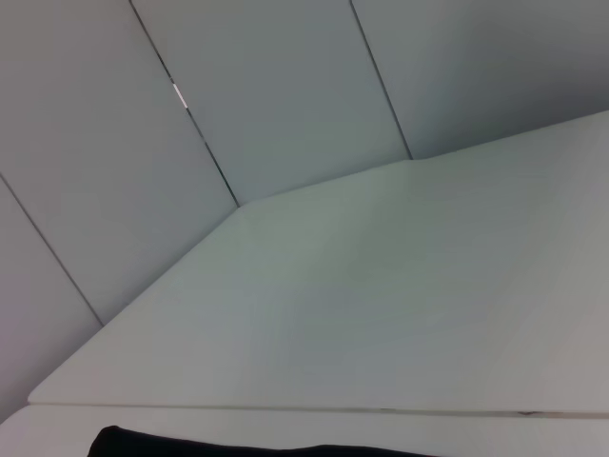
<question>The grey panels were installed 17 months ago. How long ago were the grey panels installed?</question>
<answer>The grey panels were installed 17 months ago.</answer>
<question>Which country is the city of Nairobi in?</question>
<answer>Nairobi is in Kenya.</answer>
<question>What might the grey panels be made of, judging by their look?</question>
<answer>Possibly painted board or laminate</answer>
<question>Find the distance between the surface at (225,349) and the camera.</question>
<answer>0.680 meters</answer>
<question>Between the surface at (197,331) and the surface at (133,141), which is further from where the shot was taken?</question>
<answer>the surface at (133,141)</answer>
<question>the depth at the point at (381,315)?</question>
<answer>0.597 meters</answer>
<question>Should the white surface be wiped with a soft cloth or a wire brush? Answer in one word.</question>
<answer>Cloth</answer>
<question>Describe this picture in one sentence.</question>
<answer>Plain pale panels with thin dark seams rise above a smooth white surface, and a black shape shows along the bottom edge.</answer>
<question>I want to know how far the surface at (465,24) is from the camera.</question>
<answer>0.872 meters</answer>
